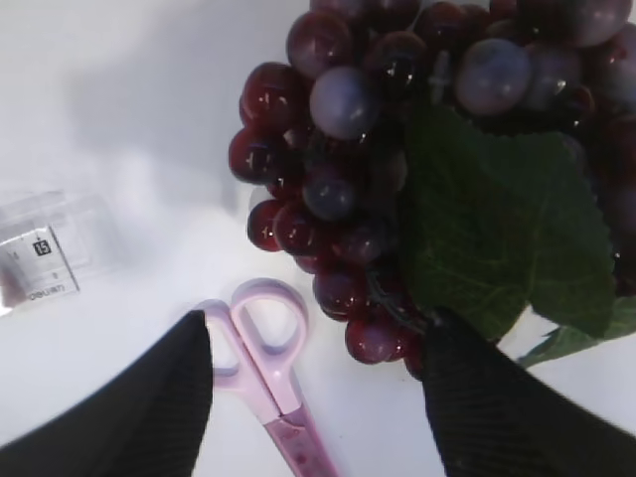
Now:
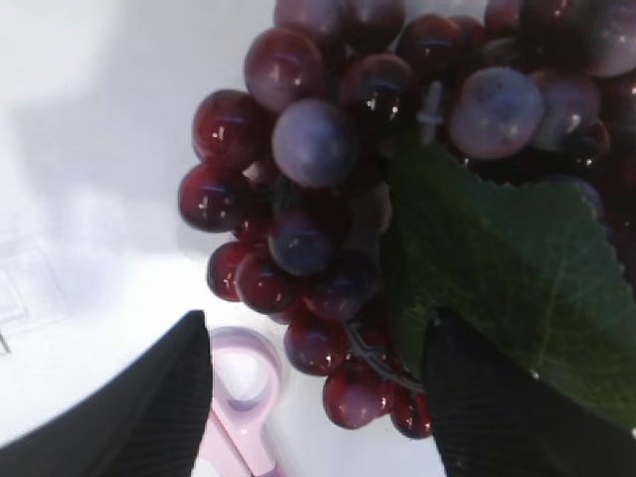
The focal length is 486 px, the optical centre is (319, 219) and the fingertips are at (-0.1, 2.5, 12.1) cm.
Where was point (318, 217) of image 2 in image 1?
[345, 170]
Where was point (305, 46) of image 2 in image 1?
[337, 25]
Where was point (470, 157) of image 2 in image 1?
[473, 115]
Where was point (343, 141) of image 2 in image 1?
[367, 99]
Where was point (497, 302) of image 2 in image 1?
[495, 238]
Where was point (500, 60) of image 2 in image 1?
[499, 36]
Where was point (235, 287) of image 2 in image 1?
[272, 236]
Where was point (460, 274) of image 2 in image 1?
[464, 216]
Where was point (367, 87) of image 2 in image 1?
[387, 58]
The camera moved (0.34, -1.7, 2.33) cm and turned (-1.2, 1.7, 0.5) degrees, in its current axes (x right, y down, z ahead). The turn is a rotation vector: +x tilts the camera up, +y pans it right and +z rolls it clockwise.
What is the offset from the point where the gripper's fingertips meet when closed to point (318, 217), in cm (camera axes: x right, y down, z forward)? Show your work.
Same point in image 1: (345, 170)
Lens distortion: small
With the camera's turn undone = (345, 170) rotated by (1.2, -1.7, -0.5) degrees = (330, 160)
Shift in y = 160 - 217 = -57 px
Pixels from centre = 160 - 219 = -59 px
Depth = (focal length × move down - pixels from centre × move ahead) / shift = (486 × (-1.7) - (-59) × 2.33) / (-57) = (-826.2 - (-137.47)) / (-57) = -688.73 / (-57) = 12.1 cm
Right of the camera = (x - centre x) × depth / focal length = (318 - 319) × 12.1 / 486 = 0.0 cm
Down from the camera = (y - centre y) × depth / focal length = (217 - 219) × 12.1 / 486 = 0.0 cm
From the fingertips = (right, down, depth) - fingertips = (0.0, 0.0, 12.1) - (-0.1, 2.5, 12.1) = (0.1, -2.5, 0.0) cm
Between the fingers? no
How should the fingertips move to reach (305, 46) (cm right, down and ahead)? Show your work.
Same point in image 1: (337, 25)
Lens distortion: small
With the camera's turn undone = (337, 25) rotated by (1.2, -1.7, -0.5) degrees = (321, 13)
Shift in y = 13 - 46 = -33 px
Pixels from centre = 13 - 219 = -206 px
Depth = (focal length × move down - pixels from centre × move ahead) / shift = (486 × (-1.7) - (-206) × 2.33) / (-33) = (-826.2 - (-479.98)) / (-33) = -346.22 / (-33) = 10.5 cm
Right of the camera = (x - centre x) × depth / focal length = (305 - 319) × 10.5 / 486 = -0.3 cm
Down from the camera = (y - centre y) × depth / focal length = (46 - 219) × 10.5 / 486 = -3.7 cm
From the fingertips = (right, down, depth) - fingertips = (-0.3, -3.7, 10.5) - (-0.1, 2.5, 12.1) = (-0.2, -6.2, -1.6) cm
Between the fingers? no
